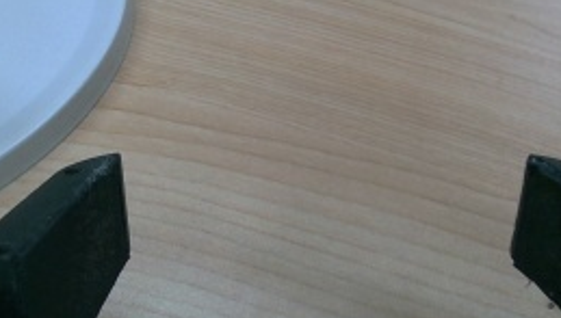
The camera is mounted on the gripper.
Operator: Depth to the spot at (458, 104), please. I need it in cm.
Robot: 17.9 cm.
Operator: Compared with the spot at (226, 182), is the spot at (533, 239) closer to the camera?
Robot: Yes.
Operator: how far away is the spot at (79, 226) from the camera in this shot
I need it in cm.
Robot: 7.5 cm.
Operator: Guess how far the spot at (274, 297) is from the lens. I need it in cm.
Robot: 13.5 cm.
